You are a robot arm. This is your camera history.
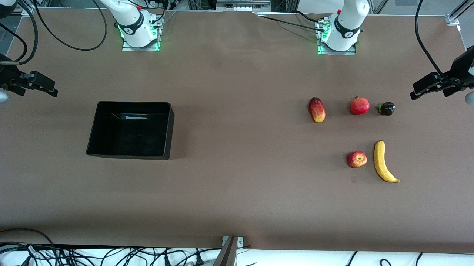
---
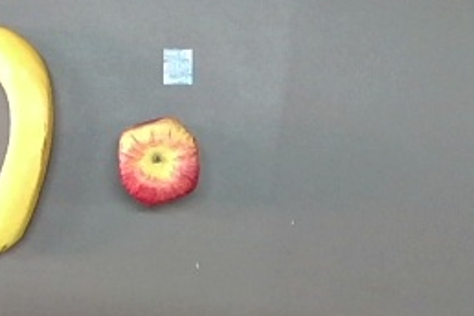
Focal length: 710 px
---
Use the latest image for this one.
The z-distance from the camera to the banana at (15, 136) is 56 centimetres.
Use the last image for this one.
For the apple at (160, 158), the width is 7 centimetres.
